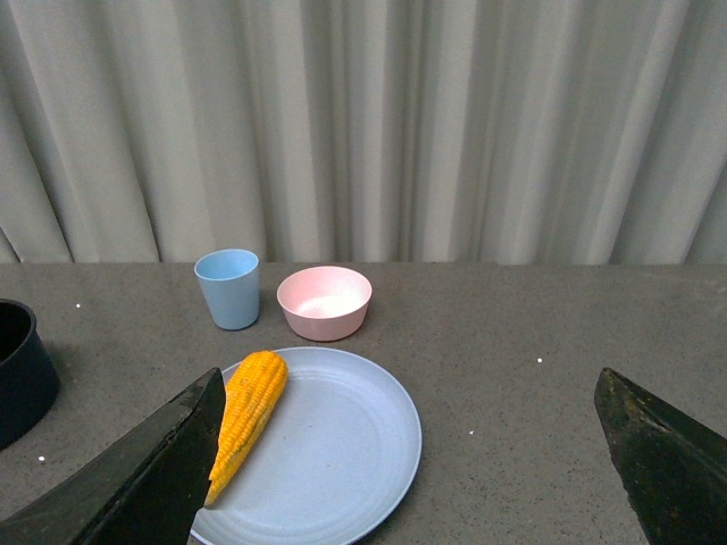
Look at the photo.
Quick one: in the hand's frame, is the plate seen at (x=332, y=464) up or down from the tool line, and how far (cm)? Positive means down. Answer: 27.1
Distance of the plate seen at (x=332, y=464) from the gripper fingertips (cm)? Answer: 33.0
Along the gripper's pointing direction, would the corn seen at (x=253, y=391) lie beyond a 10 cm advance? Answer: yes
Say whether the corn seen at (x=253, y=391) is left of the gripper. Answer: yes
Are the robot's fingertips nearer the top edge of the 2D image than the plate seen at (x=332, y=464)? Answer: yes
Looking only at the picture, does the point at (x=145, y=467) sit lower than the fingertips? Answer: yes
